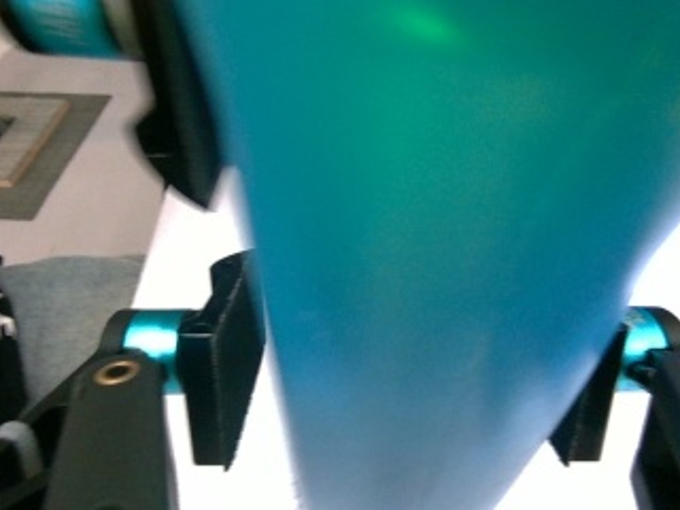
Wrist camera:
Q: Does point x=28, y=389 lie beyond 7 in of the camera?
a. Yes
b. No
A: a
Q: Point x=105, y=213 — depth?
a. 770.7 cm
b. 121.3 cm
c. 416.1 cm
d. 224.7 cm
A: b
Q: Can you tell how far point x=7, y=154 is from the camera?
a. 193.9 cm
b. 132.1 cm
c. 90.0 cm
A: b
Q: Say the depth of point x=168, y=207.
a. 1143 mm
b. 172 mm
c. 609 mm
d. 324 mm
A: d
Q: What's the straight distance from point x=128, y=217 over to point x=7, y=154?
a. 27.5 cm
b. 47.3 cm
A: b
